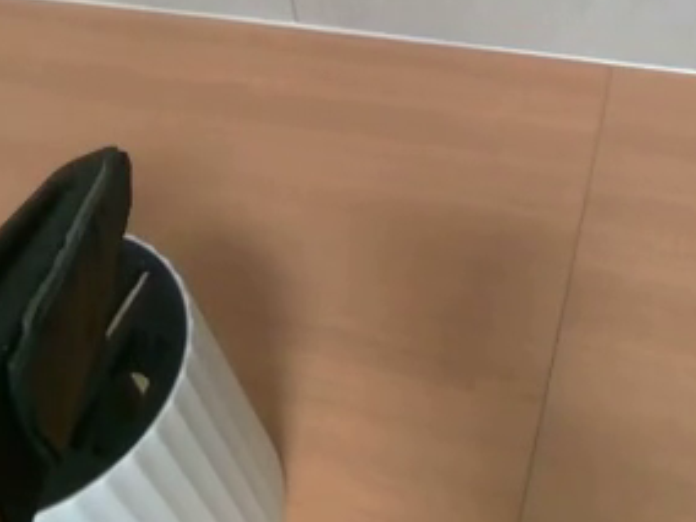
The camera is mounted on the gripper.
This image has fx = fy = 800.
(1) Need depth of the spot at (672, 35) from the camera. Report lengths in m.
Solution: roughly 0.709 meters
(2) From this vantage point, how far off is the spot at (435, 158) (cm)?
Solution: roughly 68.2 centimeters
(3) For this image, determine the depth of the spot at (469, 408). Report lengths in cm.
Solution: roughly 54.0 centimeters
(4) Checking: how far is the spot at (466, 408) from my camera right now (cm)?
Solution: roughly 54.0 centimeters
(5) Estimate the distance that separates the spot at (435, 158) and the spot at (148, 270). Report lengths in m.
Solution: roughly 0.361 meters
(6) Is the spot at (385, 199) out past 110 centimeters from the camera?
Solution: nope
